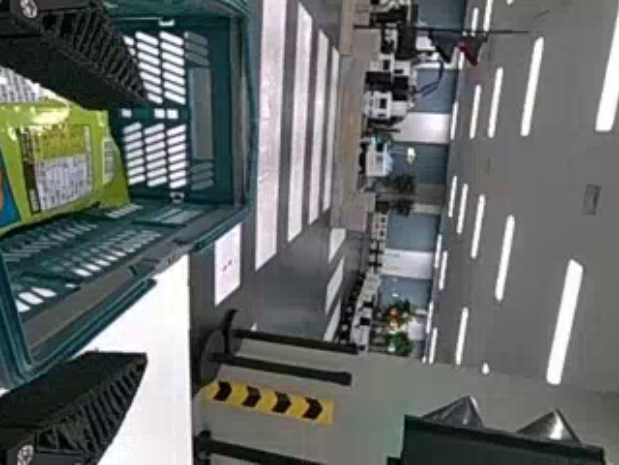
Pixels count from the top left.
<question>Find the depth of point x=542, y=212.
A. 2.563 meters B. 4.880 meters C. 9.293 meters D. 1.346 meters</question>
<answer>B</answer>
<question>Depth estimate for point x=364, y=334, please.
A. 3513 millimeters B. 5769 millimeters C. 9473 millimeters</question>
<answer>C</answer>
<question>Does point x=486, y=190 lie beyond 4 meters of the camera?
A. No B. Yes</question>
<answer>B</answer>
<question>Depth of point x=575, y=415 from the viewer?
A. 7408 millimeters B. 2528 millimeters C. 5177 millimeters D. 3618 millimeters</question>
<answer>B</answer>
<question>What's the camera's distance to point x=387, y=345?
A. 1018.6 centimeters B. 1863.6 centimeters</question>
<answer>A</answer>
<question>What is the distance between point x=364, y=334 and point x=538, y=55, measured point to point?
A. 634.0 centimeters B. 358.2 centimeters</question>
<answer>A</answer>
